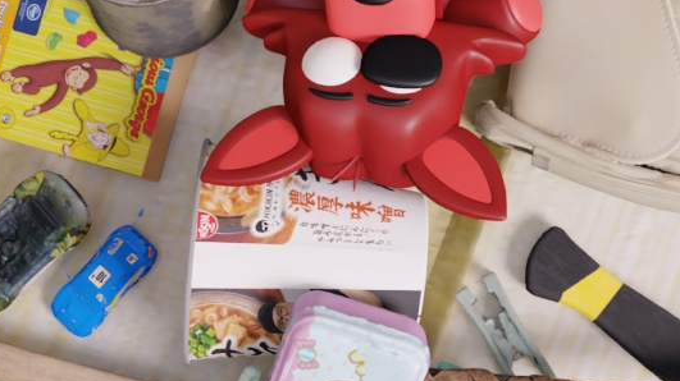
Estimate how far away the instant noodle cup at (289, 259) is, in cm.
64.6
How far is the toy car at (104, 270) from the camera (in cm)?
68.1
